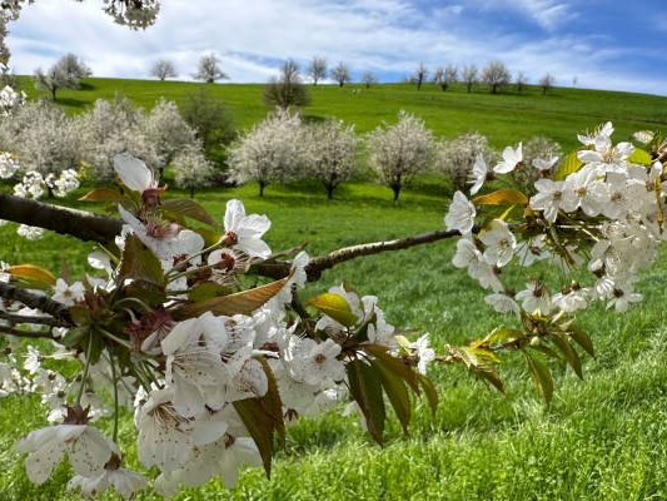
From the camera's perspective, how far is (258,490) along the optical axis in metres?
2.32

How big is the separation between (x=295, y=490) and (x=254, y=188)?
29.4 meters

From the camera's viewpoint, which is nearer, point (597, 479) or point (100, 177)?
point (597, 479)

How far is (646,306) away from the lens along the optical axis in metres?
5.09

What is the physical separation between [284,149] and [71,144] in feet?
37.9

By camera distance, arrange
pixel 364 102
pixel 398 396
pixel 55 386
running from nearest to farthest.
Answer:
1. pixel 398 396
2. pixel 55 386
3. pixel 364 102

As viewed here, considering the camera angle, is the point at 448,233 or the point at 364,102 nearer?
the point at 448,233

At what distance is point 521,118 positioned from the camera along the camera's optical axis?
4346 cm

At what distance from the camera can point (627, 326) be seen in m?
4.39

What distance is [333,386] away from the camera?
1129mm

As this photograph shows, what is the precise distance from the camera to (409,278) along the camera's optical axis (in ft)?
29.5

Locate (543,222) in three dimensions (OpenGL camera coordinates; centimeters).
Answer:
(44, 6, -110)

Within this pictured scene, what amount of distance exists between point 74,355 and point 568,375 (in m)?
3.50

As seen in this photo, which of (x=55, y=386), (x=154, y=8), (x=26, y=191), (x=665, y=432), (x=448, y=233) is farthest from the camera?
(x=26, y=191)

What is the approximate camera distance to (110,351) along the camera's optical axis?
2.12ft

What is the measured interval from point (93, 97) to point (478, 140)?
35.2 metres

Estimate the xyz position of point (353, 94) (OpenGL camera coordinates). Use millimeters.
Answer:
(2155, 16697, -57070)

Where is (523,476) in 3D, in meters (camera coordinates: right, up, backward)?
(0.80, -0.95, -2.23)

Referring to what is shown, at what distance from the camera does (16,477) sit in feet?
9.15

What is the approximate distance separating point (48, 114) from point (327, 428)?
35.3 metres

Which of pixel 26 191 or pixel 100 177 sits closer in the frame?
pixel 26 191

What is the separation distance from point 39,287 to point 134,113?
131ft

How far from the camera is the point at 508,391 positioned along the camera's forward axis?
3.44 meters
